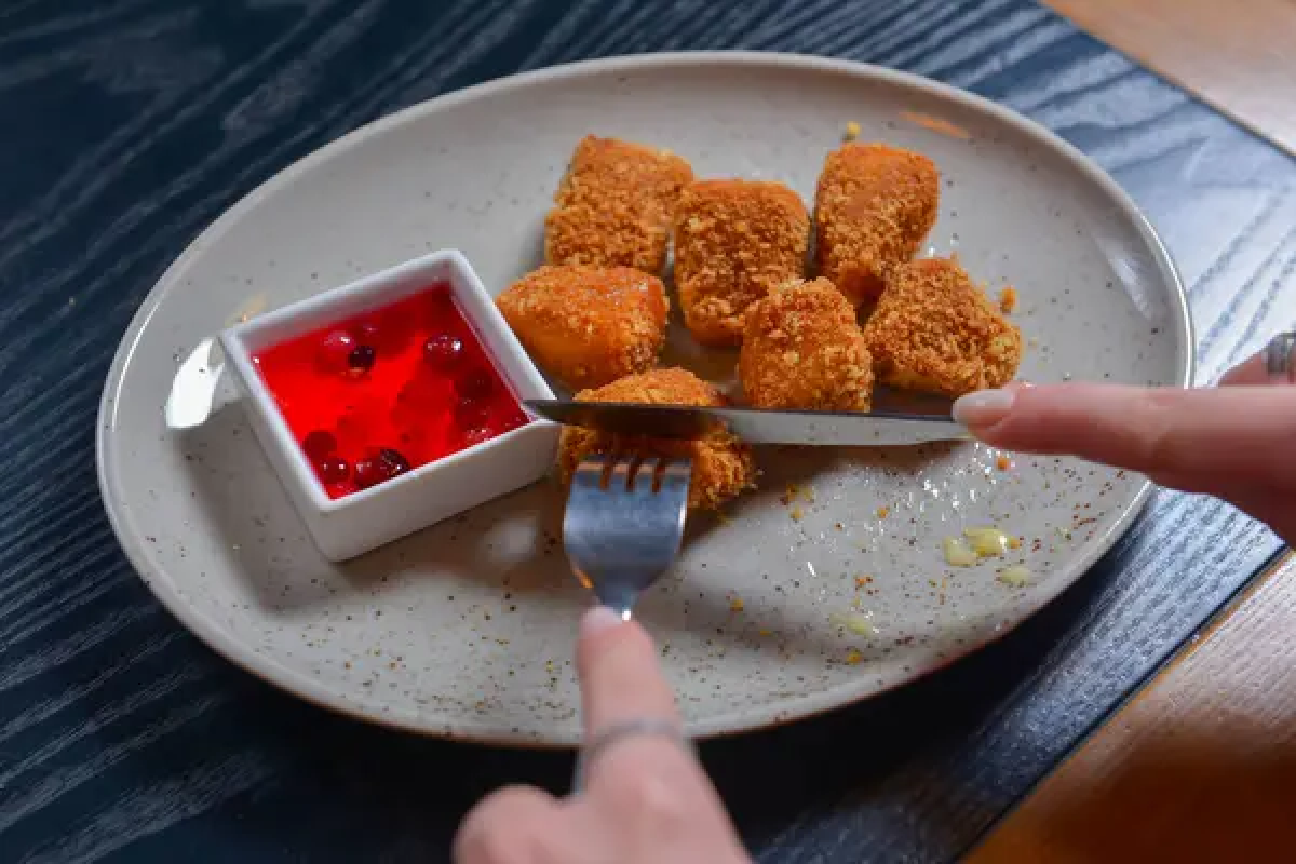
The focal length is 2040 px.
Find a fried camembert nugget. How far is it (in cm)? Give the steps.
Pixel: (705, 454)
Edges: (577, 400), (754, 465)
Size in the image = √((754 - 577)² + (465 - 400)²) = 189 px
Real size ≈ 5.1 cm
Depth = focal length · real size / size in the image = 2040 · 5.1 / 189 = 55.0 cm
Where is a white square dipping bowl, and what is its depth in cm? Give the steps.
Pixel: (424, 480)
Edges: (234, 372), (554, 454)
Size in the image = √((554 - 234)² + (454 - 372)²) = 330 px
Real size ≈ 8.9 cm
Depth = focal length · real size / size in the image = 2040 · 8.9 / 330 = 55.0 cm
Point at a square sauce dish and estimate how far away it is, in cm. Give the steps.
Pixel: (394, 402)
Edges: (247, 402), (549, 398)
Size in the image = √((549 - 247)² + (402 - 398)²) = 302 px
Real size ≈ 8.4 cm
Depth = focal length · real size / size in the image = 2040 · 8.4 / 302 = 56.7 cm
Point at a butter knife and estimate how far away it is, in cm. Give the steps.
Pixel: (757, 422)
Edges: (523, 405), (968, 435)
Size in the image = √((968 - 523)² + (435 - 405)²) = 446 px
Real size ≈ 11.8 cm
Depth = focal length · real size / size in the image = 2040 · 11.8 / 446 = 54.0 cm
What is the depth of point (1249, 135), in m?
0.671
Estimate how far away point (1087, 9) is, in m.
0.717
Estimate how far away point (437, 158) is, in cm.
63.9
